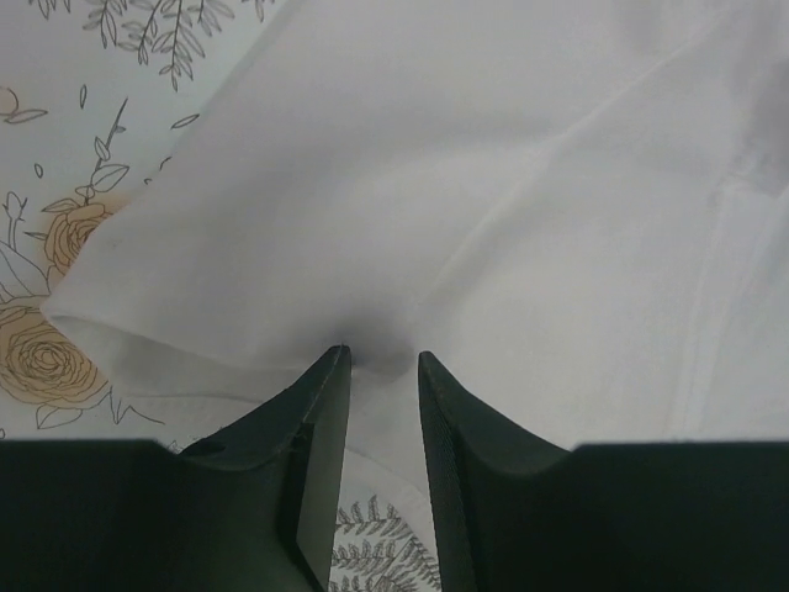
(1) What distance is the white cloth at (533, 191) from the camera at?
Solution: Approx. 160 millimeters.
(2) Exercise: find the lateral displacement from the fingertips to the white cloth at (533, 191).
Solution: Right: 50 millimeters.
